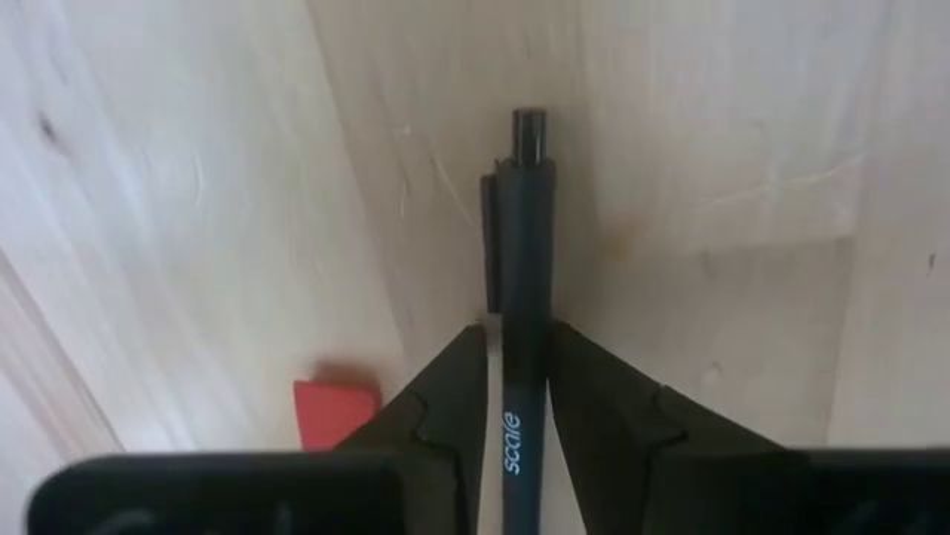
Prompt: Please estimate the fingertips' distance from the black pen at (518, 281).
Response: 1.1 inches.

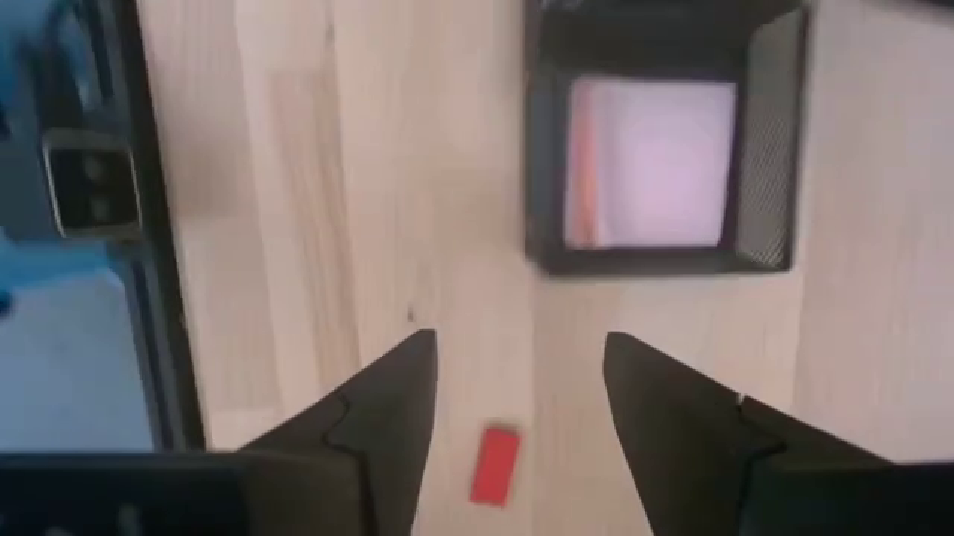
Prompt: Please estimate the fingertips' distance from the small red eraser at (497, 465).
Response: 7.7 inches.

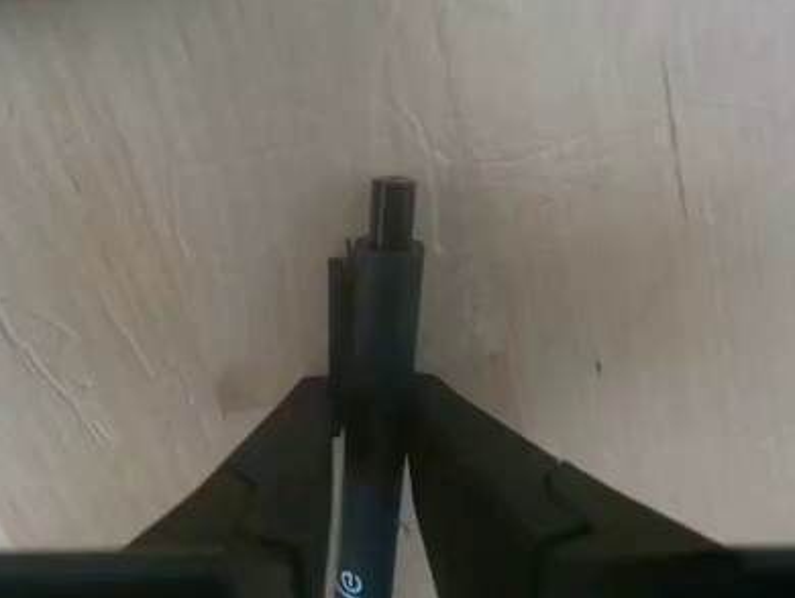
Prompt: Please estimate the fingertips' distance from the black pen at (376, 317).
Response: 1.2 inches.

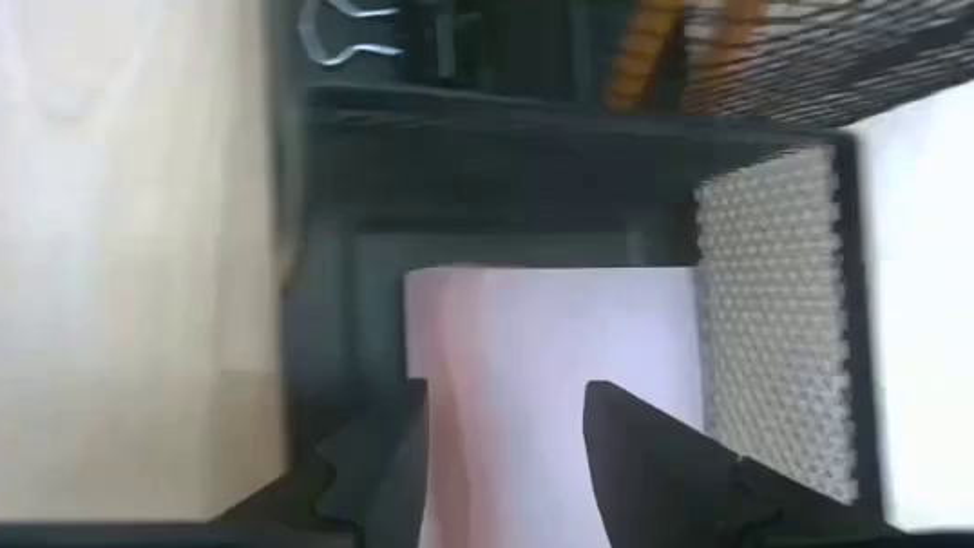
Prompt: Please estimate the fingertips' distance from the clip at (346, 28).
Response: 3.8 inches.

